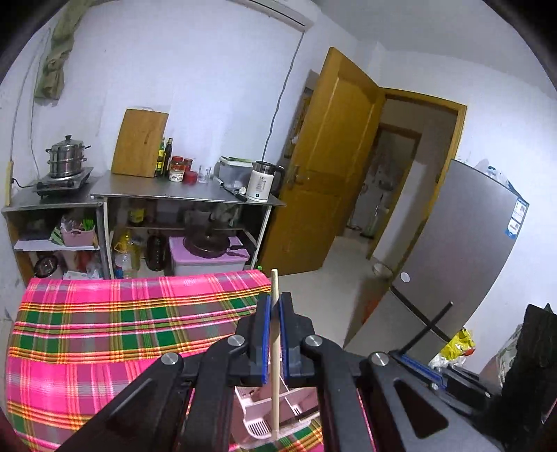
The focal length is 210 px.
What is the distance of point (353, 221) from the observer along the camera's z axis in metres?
3.62

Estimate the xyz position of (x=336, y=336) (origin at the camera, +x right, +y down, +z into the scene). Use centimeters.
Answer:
(45.6, 70.8, 147.2)

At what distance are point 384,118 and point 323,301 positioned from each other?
2.85m

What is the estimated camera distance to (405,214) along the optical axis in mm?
2507

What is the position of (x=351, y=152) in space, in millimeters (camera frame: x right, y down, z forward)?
(637, -777, 1632)

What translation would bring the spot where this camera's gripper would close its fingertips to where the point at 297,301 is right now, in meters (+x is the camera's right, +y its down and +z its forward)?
(0.172, 0.442, 1.588)

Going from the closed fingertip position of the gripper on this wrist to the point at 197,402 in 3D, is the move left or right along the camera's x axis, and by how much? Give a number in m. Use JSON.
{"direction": "left", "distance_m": 0.022}

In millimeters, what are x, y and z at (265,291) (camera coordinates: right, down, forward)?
(-33, 141, 619)

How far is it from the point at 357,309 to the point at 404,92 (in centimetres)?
206.1

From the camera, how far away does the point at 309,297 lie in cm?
181.9

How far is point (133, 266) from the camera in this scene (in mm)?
1288

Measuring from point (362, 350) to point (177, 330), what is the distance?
1.23 metres

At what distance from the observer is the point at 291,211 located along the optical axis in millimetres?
1612

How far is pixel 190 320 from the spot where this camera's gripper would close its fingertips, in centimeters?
39.2

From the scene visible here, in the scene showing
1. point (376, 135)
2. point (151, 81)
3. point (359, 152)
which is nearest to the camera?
point (151, 81)

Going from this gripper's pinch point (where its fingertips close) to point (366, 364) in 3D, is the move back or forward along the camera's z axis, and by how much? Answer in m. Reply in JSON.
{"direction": "back", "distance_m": 0.065}

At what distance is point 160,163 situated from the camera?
1208 millimetres

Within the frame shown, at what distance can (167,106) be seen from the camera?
1.07m

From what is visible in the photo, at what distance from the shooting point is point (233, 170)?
1361mm

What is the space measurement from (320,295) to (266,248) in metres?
0.68

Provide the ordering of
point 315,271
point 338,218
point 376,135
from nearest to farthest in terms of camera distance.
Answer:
point 338,218, point 315,271, point 376,135

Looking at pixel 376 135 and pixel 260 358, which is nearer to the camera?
pixel 260 358

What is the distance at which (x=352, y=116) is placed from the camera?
142.5 centimetres

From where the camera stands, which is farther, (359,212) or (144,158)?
(359,212)

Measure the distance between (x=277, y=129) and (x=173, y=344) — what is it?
167.9cm

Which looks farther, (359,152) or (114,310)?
(359,152)

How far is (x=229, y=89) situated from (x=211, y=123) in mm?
294
